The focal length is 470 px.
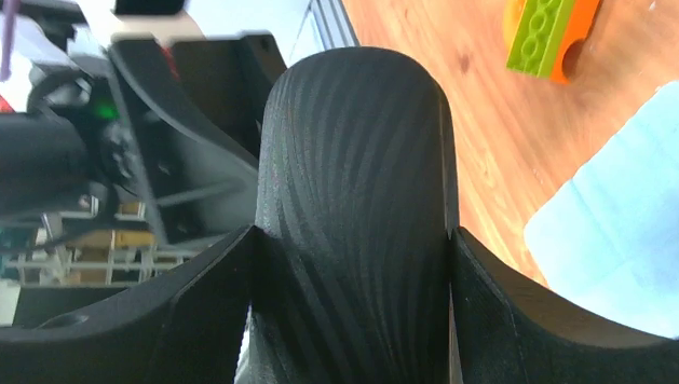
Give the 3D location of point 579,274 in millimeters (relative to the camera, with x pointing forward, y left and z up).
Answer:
(280, -149, -51)

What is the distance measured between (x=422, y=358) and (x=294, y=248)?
0.046 m

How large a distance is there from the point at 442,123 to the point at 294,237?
58 millimetres

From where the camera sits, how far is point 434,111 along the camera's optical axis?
0.145m

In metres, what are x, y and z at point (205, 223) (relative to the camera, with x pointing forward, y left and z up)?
(0.216, 0.060, -0.014)

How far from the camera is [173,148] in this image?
0.700 feet

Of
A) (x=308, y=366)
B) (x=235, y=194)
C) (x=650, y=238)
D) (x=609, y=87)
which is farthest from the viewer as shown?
(x=609, y=87)

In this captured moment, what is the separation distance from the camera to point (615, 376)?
47 mm

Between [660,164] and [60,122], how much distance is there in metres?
0.331

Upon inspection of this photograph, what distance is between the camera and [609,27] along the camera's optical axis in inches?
10.71

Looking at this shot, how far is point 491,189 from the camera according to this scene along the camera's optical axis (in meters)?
0.359

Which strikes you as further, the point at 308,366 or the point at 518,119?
the point at 518,119

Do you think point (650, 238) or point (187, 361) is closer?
point (187, 361)

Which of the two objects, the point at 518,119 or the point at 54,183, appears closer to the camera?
the point at 54,183

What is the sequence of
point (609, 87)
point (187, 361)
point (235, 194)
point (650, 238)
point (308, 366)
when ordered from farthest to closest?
point (609, 87)
point (650, 238)
point (235, 194)
point (308, 366)
point (187, 361)

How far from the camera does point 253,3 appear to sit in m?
0.746

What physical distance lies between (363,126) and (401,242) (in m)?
0.036

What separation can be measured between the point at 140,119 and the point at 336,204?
12.3 cm

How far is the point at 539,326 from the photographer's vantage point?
0.071m

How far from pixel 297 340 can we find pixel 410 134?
0.067m

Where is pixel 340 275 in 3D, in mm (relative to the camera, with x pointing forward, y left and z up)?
(129, -1, -23)

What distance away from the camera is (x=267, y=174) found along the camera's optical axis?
146mm

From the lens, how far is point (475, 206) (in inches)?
14.81
